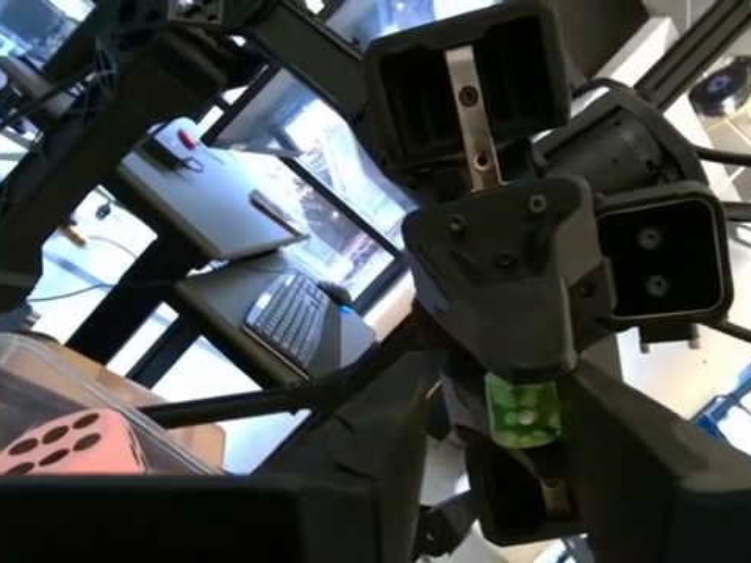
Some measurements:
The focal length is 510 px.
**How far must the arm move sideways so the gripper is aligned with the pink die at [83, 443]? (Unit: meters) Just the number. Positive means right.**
-0.283

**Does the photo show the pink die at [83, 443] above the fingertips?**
no

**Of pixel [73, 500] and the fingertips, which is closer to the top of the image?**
the fingertips

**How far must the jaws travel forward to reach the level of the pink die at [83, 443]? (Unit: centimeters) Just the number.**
22.3

